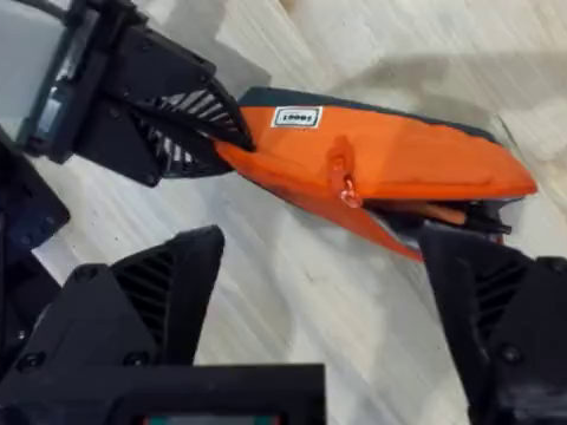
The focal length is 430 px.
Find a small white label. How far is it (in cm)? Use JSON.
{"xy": [298, 117], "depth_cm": 32.1}
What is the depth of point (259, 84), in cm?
36.1
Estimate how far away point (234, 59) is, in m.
0.36
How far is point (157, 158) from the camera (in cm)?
28.1
